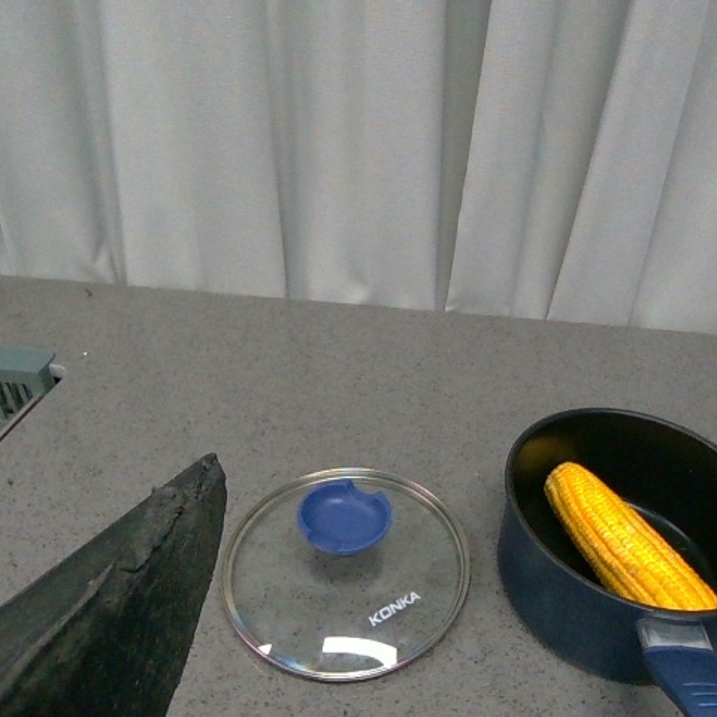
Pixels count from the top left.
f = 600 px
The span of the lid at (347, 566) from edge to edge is 166mm.
